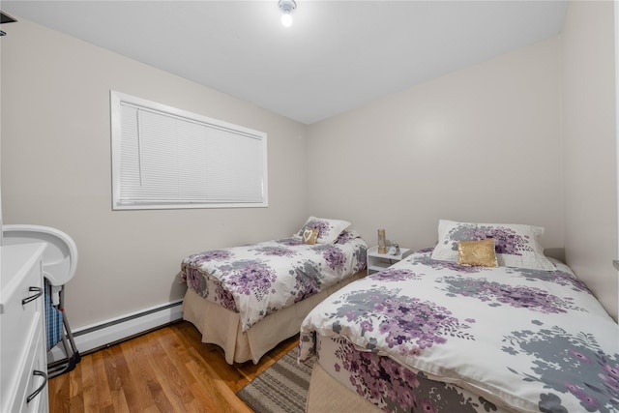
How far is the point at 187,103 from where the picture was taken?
2.37m

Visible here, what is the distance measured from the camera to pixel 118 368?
1589 millimetres

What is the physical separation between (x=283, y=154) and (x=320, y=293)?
2022 millimetres

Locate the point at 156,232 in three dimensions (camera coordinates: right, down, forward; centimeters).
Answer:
(-145, 25, 214)

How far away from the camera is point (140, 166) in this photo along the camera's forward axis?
208 cm

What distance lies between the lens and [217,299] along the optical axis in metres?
1.74

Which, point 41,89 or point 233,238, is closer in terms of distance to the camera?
point 41,89

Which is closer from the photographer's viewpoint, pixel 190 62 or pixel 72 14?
pixel 72 14

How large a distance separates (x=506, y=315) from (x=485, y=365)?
0.38 m

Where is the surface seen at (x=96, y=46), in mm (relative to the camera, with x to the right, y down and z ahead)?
(-1756, -1314, 1864)

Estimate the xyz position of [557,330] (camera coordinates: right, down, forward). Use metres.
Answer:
(0.90, 0.45, 0.83)

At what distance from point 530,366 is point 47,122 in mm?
2966

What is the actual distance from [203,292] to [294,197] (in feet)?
6.30

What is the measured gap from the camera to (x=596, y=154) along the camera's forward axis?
3.80ft

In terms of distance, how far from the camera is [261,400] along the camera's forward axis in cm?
131

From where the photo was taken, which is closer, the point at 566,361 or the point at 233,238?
the point at 566,361

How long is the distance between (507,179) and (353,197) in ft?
5.24

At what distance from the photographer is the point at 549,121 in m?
1.87

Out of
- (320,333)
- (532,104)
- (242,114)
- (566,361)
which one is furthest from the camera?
(242,114)

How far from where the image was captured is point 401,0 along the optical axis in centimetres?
148

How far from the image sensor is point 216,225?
256 centimetres

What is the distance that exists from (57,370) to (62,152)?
154cm

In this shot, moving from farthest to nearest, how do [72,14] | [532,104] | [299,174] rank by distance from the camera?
1. [299,174]
2. [532,104]
3. [72,14]
